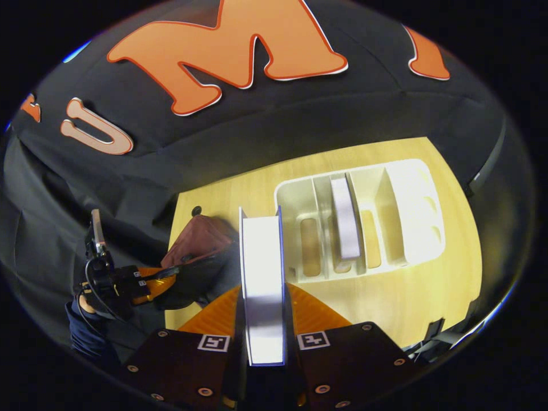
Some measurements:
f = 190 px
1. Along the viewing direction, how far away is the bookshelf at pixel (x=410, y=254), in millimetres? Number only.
279
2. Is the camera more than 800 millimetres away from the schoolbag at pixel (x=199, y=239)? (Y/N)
N
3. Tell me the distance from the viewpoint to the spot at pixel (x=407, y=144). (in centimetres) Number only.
52.9
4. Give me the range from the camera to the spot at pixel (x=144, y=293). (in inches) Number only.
10.7
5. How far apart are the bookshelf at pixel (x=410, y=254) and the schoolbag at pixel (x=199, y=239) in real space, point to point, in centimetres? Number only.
54.4
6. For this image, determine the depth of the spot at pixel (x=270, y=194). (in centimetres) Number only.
62.0
